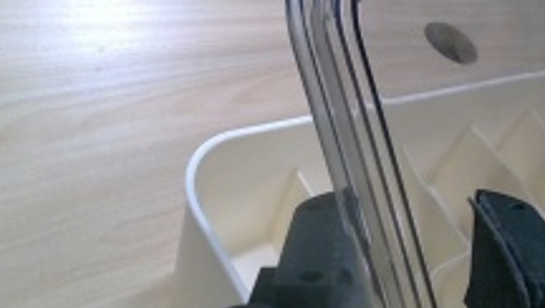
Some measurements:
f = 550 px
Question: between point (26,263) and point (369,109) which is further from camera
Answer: Point (26,263).

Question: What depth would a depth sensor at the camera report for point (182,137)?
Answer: About 28.8 cm from the camera.

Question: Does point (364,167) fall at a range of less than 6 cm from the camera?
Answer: No

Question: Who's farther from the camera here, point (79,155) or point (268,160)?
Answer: Point (79,155) is the farther one.

